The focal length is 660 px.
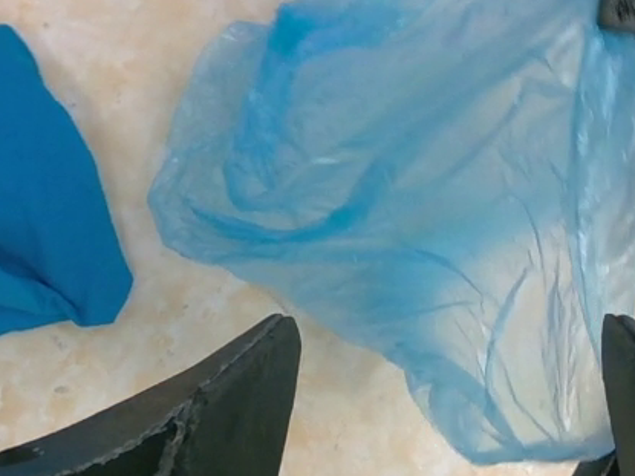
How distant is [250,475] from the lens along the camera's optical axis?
0.393 feet

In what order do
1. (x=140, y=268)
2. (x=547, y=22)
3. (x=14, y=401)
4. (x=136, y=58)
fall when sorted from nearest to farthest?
(x=547, y=22) → (x=14, y=401) → (x=140, y=268) → (x=136, y=58)

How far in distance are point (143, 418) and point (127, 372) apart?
0.323 m

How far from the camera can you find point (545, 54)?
0.639ft

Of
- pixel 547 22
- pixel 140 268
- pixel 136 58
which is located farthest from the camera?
pixel 136 58

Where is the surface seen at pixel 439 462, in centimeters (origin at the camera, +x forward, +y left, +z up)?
(42.9, -8.1, -14.9)

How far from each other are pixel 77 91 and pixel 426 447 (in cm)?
31.4

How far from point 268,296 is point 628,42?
0.956 ft

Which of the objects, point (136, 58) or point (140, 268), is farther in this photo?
point (136, 58)

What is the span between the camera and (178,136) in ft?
1.342

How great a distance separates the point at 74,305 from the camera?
389 millimetres

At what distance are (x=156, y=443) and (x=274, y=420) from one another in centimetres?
5.0

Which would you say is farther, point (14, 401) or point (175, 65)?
point (175, 65)

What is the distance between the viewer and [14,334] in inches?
15.56

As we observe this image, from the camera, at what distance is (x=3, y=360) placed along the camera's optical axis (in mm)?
391

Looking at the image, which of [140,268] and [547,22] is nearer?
[547,22]

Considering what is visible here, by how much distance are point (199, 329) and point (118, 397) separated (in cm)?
5.7

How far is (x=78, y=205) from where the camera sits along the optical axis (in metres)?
0.385

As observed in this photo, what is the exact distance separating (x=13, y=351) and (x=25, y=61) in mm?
155

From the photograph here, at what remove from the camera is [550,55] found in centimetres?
19.4

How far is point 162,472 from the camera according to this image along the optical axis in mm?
86

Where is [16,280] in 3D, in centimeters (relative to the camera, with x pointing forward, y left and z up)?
(35.9, 14.5, -2.1)

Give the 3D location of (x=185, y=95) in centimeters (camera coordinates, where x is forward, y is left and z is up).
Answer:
(42.7, 7.7, 8.7)
